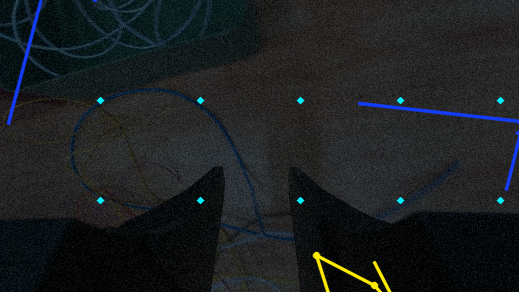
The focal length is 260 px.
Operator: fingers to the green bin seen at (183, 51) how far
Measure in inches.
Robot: The green bin seen at (183, 51) is located 3.5in from the end effector's fingertips.
